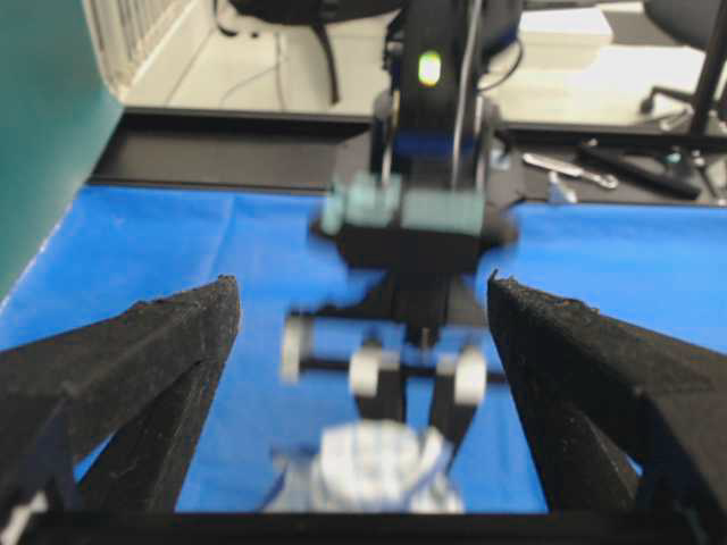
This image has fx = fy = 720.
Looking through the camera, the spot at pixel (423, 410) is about 55 centimeters away.
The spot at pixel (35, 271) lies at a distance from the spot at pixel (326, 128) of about 41 centimeters.
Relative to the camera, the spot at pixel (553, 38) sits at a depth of 142 centimeters.
